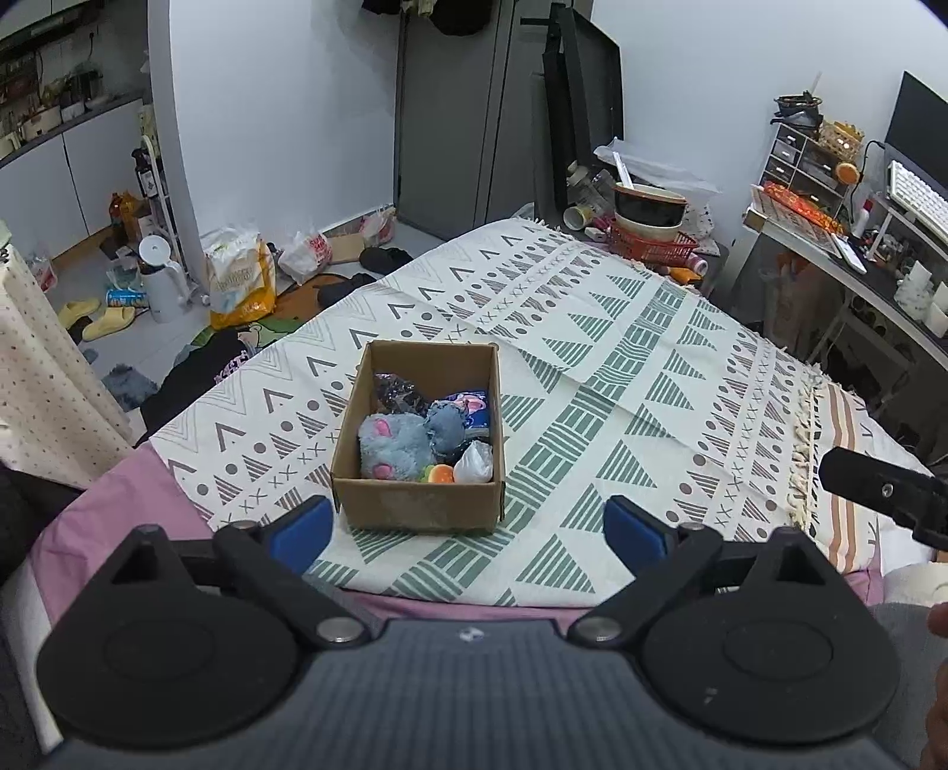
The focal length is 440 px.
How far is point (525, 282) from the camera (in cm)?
75.5
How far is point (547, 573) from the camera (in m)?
0.393
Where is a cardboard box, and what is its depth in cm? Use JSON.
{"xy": [439, 367], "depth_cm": 52.0}
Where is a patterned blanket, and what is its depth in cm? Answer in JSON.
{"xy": [640, 394], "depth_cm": 57.6}
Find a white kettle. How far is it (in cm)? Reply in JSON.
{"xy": [163, 276], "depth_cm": 116.2}
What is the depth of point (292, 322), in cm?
130.7
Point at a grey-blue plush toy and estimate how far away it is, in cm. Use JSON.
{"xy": [445, 418], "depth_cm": 45.8}
